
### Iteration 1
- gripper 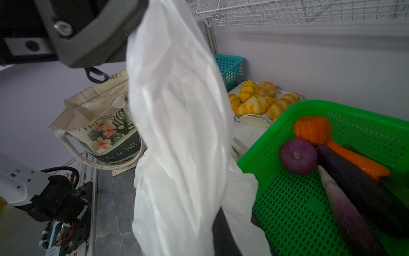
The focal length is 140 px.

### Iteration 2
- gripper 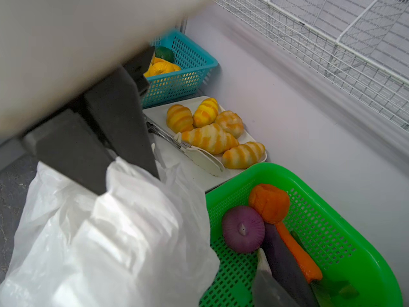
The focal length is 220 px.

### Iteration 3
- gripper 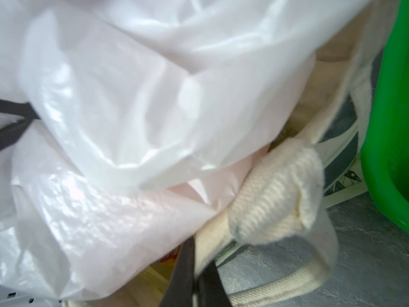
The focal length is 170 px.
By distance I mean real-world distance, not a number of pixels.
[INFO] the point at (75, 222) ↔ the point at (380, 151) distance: 234 mm
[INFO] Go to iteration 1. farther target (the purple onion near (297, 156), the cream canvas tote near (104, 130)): the cream canvas tote
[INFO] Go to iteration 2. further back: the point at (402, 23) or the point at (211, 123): the point at (211, 123)
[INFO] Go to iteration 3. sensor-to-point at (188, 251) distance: 75 mm
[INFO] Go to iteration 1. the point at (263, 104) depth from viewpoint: 485 mm
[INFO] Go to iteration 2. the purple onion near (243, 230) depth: 361 mm
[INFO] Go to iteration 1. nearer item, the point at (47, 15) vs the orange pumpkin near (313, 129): the point at (47, 15)
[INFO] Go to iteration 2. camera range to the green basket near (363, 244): 371 mm
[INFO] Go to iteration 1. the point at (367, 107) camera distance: 369 mm
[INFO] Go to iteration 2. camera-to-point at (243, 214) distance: 375 mm
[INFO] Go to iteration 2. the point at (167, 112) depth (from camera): 557 mm
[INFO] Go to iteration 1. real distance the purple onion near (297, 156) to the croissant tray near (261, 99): 234 mm
